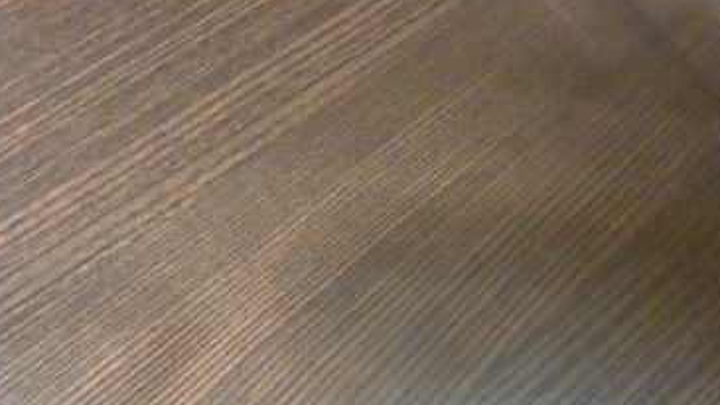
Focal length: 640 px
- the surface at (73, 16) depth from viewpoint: 22 cm
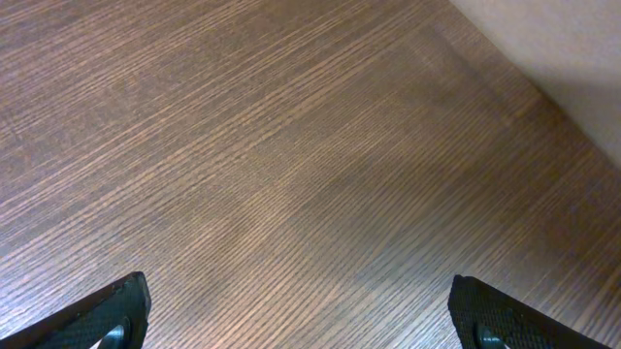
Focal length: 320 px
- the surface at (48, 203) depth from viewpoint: 18 cm
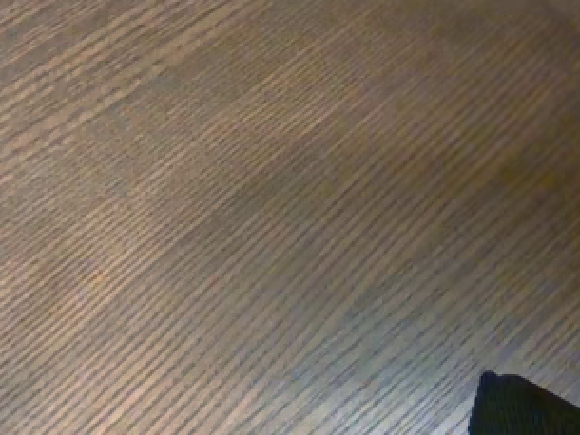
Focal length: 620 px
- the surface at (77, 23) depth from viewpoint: 21 cm
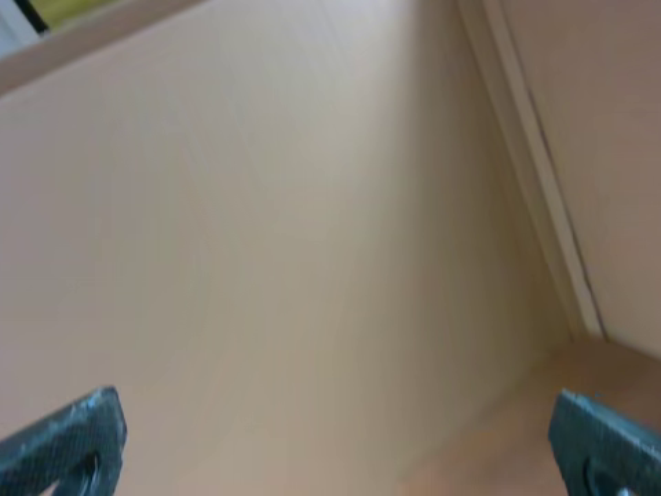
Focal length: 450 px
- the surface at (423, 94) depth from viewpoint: 63 cm
